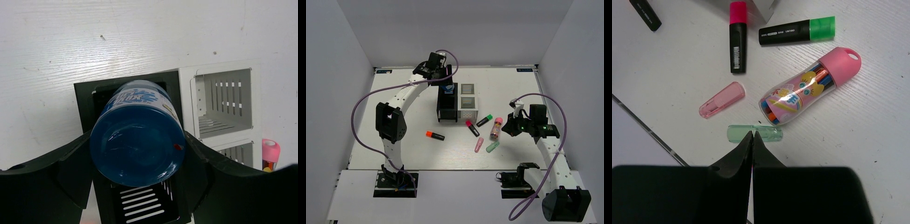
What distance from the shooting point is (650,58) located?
13.43 inches

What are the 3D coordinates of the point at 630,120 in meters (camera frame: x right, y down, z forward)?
(-0.260, 0.012, 0.358)

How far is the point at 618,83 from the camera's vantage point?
0.367m

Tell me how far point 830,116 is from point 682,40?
27.8 centimetres

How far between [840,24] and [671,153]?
345 mm

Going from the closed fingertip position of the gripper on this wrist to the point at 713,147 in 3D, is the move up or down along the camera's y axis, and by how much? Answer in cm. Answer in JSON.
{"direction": "down", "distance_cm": 3.8}

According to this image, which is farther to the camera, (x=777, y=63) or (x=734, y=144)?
(x=734, y=144)

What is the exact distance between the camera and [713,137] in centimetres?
30.6

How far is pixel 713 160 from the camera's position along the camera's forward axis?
0.308 m

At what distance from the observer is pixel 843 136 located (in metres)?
0.246

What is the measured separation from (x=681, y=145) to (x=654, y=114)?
0.272 feet

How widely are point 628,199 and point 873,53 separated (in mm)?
279

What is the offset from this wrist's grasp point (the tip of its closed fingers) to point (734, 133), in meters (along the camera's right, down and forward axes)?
(-0.034, 0.011, 0.132)

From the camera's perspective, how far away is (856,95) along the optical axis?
240 mm

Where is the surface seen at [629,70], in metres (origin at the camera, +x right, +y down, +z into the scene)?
(-0.260, -0.088, 0.357)

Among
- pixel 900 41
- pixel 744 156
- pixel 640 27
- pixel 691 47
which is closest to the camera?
pixel 744 156

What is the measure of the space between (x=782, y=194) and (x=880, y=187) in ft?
0.876

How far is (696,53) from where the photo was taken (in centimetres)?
31.1

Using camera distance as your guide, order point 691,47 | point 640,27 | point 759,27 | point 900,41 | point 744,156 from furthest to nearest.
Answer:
point 640,27, point 691,47, point 759,27, point 900,41, point 744,156

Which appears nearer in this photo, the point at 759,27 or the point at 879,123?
the point at 879,123

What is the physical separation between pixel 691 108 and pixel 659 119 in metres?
0.073

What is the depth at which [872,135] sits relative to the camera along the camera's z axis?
0.236m

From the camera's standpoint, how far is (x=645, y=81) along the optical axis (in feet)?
1.136

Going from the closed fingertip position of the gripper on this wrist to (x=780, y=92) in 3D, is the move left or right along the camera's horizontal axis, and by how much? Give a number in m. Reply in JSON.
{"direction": "right", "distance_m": 0.030}

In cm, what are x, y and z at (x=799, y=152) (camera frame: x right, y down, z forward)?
(5.6, 5.4, 26.5)

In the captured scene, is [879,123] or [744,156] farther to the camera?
[879,123]

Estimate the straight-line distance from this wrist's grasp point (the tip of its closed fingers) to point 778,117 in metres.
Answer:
0.084
